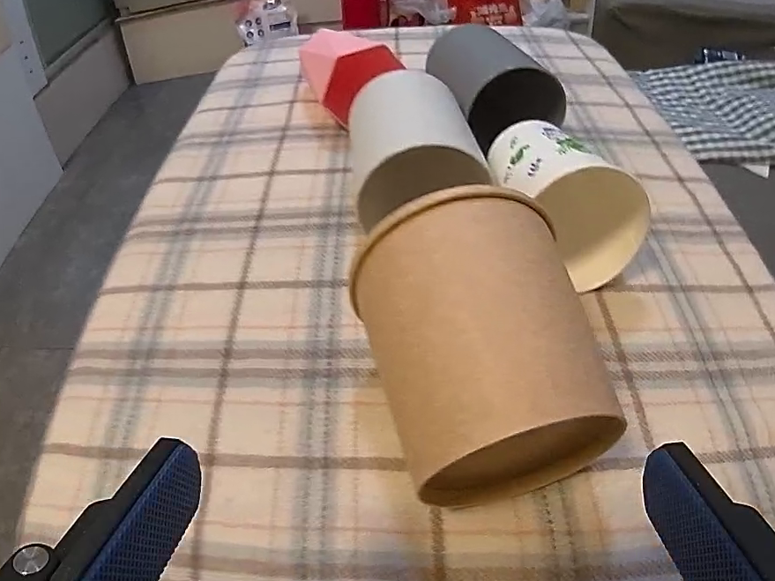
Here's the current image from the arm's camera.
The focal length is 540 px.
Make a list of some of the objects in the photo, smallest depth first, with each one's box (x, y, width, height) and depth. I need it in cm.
1. brown paper cup: [350, 185, 276, 321], 15.2 cm
2. white paper cup: [488, 120, 163, 173], 24.7 cm
3. light gray cup: [349, 70, 140, 162], 24.8 cm
4. light gray cup: [427, 24, 139, 129], 31.6 cm

